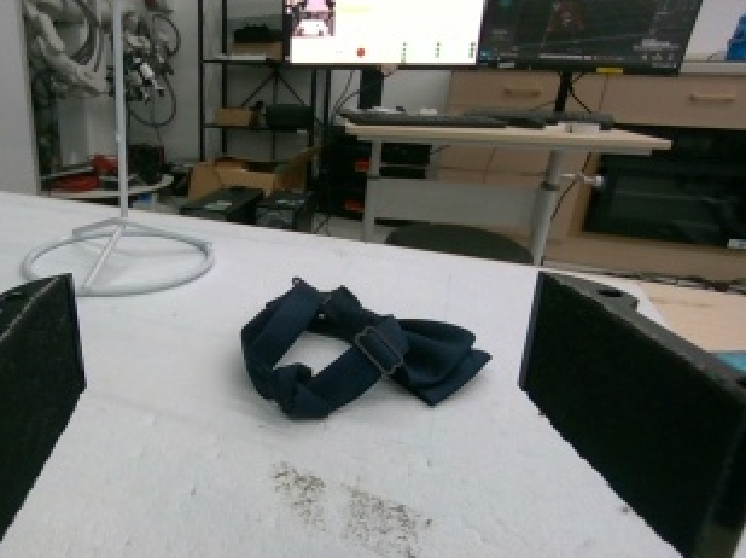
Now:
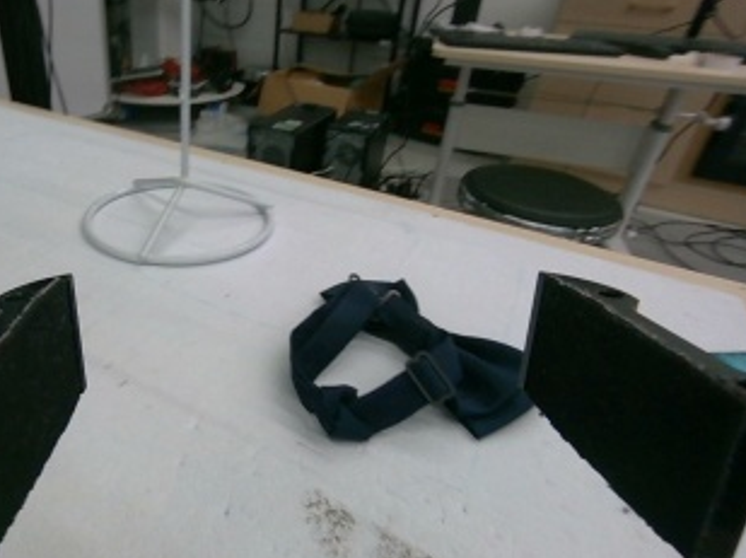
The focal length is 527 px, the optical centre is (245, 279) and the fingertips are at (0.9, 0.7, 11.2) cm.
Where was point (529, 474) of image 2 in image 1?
[485, 429]
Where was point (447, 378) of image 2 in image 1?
[395, 349]
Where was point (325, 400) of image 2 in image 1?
[281, 378]
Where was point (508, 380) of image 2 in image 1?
[452, 352]
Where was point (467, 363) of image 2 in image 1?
[413, 341]
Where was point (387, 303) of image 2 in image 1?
[330, 301]
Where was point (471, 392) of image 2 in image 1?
[419, 365]
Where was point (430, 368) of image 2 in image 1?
[378, 340]
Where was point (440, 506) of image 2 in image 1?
[405, 463]
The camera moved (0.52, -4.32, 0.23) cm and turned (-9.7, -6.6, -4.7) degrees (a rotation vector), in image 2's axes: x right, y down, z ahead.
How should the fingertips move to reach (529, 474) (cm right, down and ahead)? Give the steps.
Same point in image 1: (485, 429)
Lens distortion: small
Corrected for the turn = (485, 429) rotated by (9.7, 6.6, 4.7) degrees = (542, 364)
Shift in y = 364 - 474 = -110 px
Pixels from centre = 364 - 279 = 85 px
Depth = (focal length × move down - pixels from centre × move ahead) / shift = (527 × (-4.32) - 85 × 0.23) / (-110) = (-2276.64 - 19.55) / (-110) = -2296.19 / (-110) = 20.9 cm
Right of the camera ≈ 11.4 cm
Down from the camera ≈ 7.8 cm
Offset = (right, down, depth) - fingertips = (11.4, 7.8, 20.9) - (0.9, 0.7, 11.2) = (10.5, 7.1, 9.7) cm
If I closed now, would that point be between the fingertips? no
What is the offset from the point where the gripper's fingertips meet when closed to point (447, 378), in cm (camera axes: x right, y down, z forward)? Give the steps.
Same point in image 1: (395, 349)
Lens distortion: small
Corrected for the turn = (395, 349) rotated by (9.7, 6.6, 4.7) degrees = (458, 275)
Shift in y = 275 - 378 = -103 px
Pixels from centre = 275 - 279 = -4 px
Depth = (focal length × move down - pixels from centre × move ahead) / shift = (527 × (-4.32) - (-4) × 0.23) / (-103) = (-2276.64 - (-0.92)) / (-103) = -2275.72 / (-103) = 22.1 cm
Right of the camera = (x - centre x) × depth / focal length = (447 - 245) × 22.1 / 527 = 8.5 cm
Down from the camera = (y - centre y) × depth / focal length = (378 - 279) × 22.1 / 527 = 4.2 cm
Offset = (right, down, depth) - fingertips = (8.5, 4.2, 22.1) - (0.9, 0.7, 11.2) = (7.6, 3.5, 10.9) cm
If I closed now, would that point be between the fingertips? no
